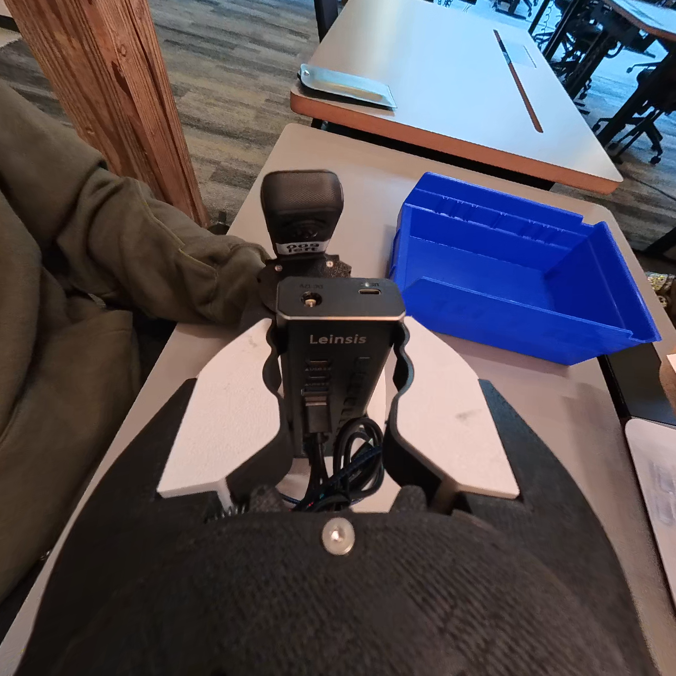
Input: Which has the lower depth value, the black slab-shaped USB hub located at (338, 351) or pixel (154, 185)?
Output: black slab-shaped USB hub located at (338, 351)
Input: Estimate the camera's range to pixel (250, 116). (in cm)
Output: 196.8
Input: Find the depth of pixel (121, 262). (in cm)
Output: 31.5
Input: Note to self: check how much farther pixel (84, 379) is from the camera than pixel (430, 522). (in cm)
Output: 22.3
Input: What's the camera's distance to pixel (220, 426) in cm?
Output: 7.5
